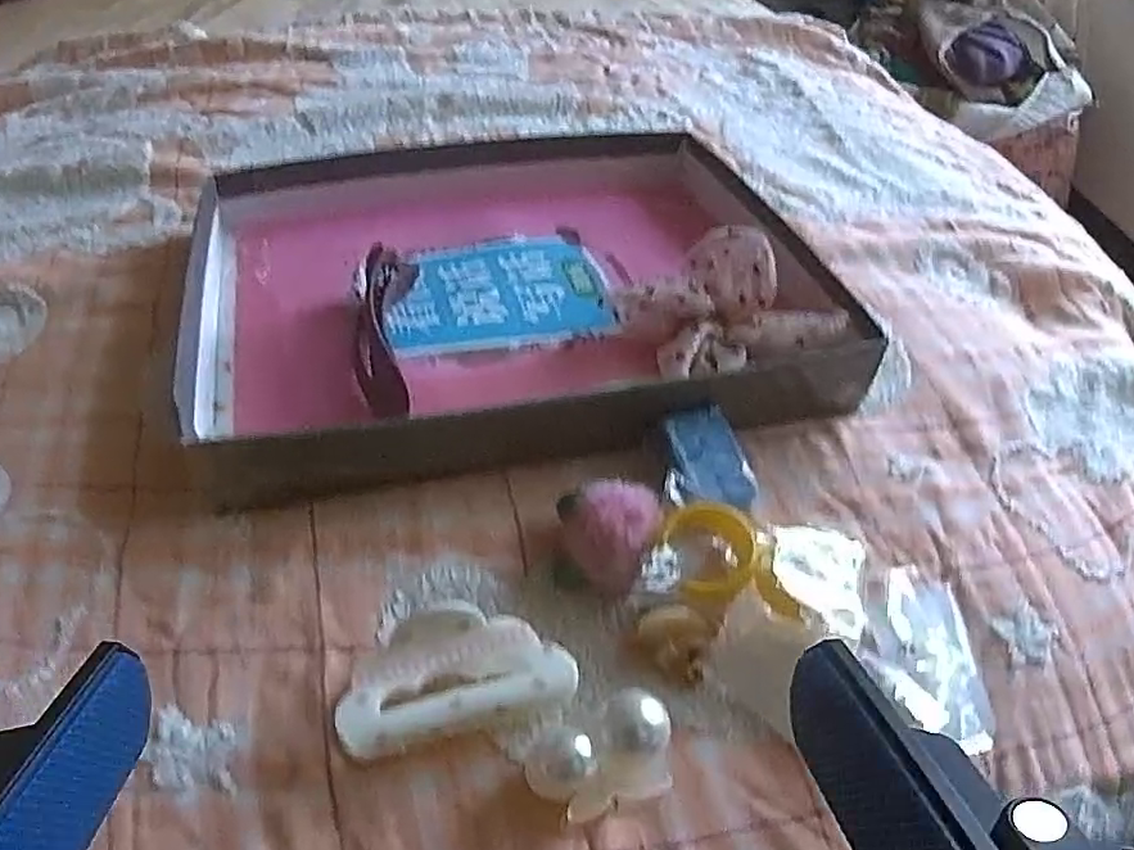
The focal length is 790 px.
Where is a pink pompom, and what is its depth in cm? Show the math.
Position in the image: (605, 519)
Edges: (581, 574), (626, 481)
Size in the image = √((626 - 581)² + (574 - 481)²) = 103 px
Actual size ≈ 3.6 cm
Depth = focal length · actual size / size in the image = 790 · 3.6 / 103 = 27.6 cm
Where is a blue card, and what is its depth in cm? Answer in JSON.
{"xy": [505, 293], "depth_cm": 39.2}
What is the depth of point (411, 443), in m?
0.292
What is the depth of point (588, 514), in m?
0.272
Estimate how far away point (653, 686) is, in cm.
25.8
